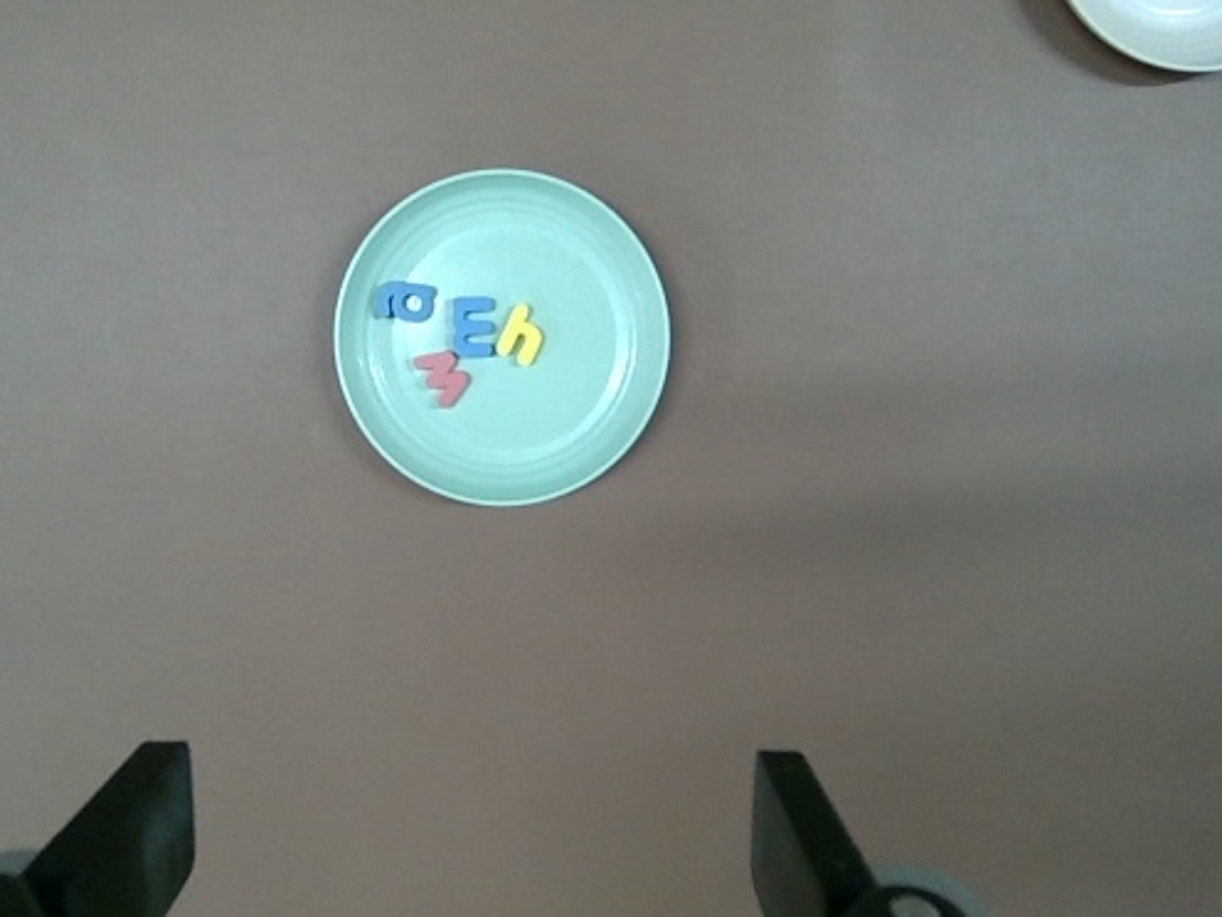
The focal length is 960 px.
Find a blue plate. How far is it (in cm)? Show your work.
Position in the image: (513, 400)
Edges: (502, 171), (502, 504)
Span in pixels = 504 - 171 = 333 px
Real span ≈ 20.0 cm
Distance from the camera = focal length × real span / span in pixels = 960 × 20.0 / 333 = 57.7 cm
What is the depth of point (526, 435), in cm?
59.2
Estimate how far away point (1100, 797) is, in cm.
64.3
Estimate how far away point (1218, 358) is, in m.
0.611
